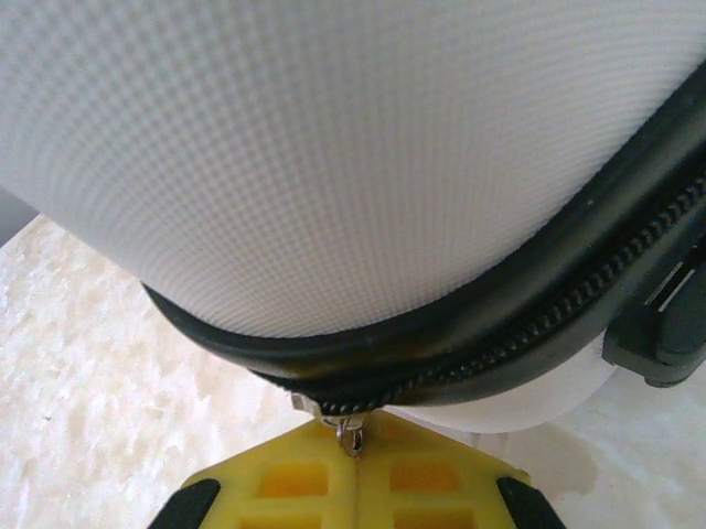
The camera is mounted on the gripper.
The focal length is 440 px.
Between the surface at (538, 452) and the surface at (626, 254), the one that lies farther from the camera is the surface at (538, 452).
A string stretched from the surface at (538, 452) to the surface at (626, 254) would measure 0.107 metres.
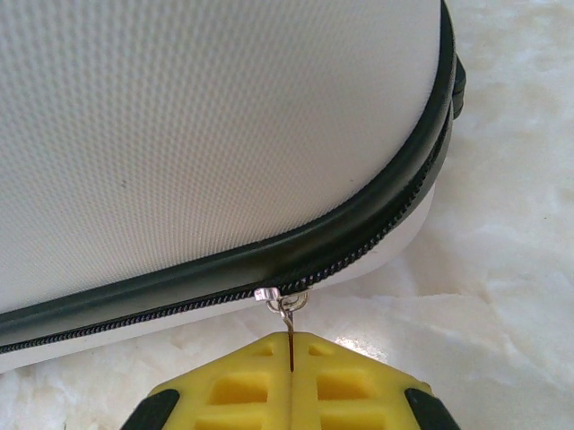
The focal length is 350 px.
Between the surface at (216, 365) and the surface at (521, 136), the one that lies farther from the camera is the surface at (521, 136).
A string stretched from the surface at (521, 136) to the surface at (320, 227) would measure 0.163 metres.
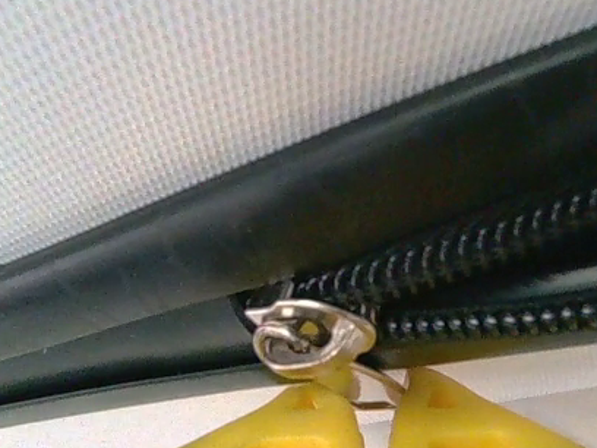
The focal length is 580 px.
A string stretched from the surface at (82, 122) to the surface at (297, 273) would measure 0.031 metres.
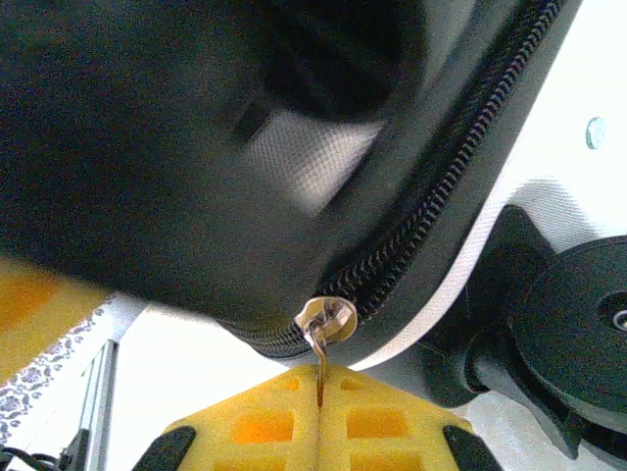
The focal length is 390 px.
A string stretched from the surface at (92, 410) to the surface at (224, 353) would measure 0.317 metres.
